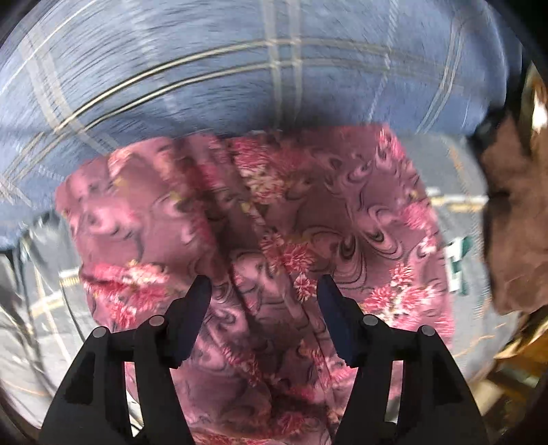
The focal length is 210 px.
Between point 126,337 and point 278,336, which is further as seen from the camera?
point 278,336

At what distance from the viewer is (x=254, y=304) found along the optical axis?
16.7 cm

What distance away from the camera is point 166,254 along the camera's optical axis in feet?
0.56

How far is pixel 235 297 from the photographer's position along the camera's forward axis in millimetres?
168

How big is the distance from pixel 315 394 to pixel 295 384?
0.079ft

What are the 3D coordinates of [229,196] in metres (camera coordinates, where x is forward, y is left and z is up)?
(0.191, 0.035, 0.026)

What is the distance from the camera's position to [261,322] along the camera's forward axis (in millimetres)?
165

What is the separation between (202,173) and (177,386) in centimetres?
21.1

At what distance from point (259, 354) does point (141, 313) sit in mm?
113

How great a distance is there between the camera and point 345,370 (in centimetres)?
14.9

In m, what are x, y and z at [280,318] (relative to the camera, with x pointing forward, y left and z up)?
(0.165, -0.010, -0.079)

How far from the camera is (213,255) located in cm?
17.5

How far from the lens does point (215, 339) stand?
0.508 feet

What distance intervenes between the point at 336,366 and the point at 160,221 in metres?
0.21

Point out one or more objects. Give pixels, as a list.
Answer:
- blue plaid cushion [240, 68]
- pink floral garment [360, 223]

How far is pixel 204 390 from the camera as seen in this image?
0.14m

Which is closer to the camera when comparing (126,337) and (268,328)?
(126,337)
